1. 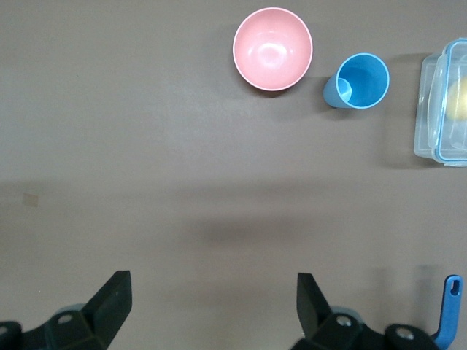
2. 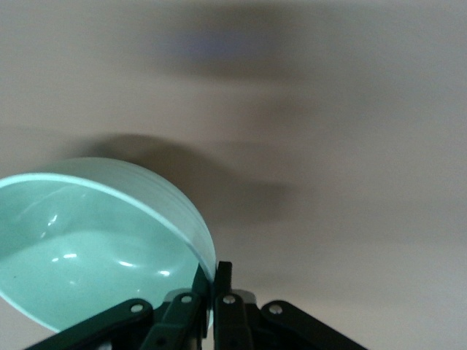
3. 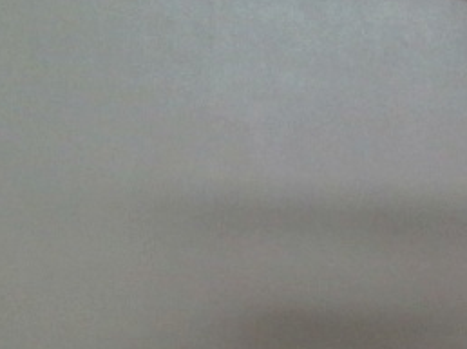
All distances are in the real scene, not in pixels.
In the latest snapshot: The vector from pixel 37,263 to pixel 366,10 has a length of 32 cm.
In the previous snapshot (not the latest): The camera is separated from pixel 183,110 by 16 cm.
